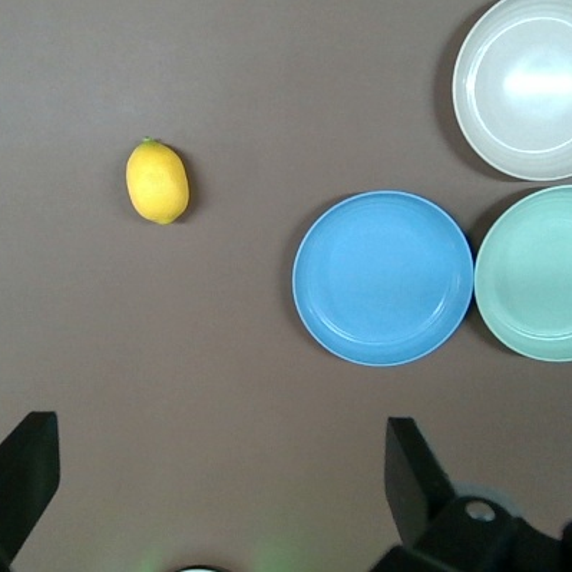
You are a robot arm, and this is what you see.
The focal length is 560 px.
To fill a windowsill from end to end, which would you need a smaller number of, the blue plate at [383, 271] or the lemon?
the blue plate

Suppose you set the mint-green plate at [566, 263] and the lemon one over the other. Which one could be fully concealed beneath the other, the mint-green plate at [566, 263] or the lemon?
the lemon

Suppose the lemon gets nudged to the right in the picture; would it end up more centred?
yes

